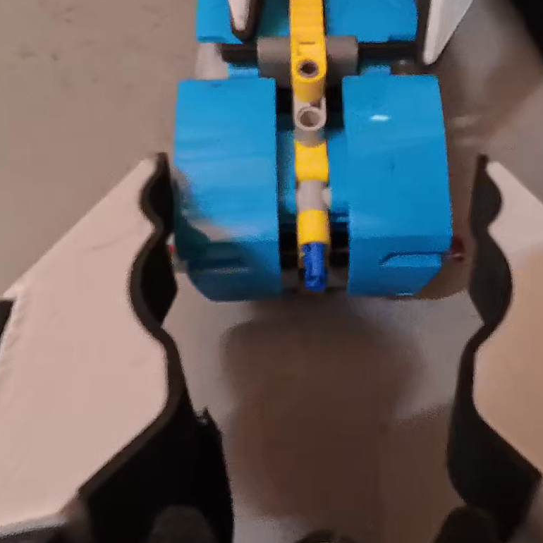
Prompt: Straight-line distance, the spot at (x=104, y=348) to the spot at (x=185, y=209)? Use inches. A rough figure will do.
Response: 2 inches

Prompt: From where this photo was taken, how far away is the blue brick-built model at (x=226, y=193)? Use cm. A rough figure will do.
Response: 13 centimetres

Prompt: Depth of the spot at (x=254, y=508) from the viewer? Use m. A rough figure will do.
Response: 0.16 metres

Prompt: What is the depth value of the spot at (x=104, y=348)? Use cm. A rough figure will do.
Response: 8 centimetres

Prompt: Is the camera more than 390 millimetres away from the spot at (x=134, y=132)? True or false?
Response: false

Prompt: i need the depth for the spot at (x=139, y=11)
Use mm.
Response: 215 millimetres

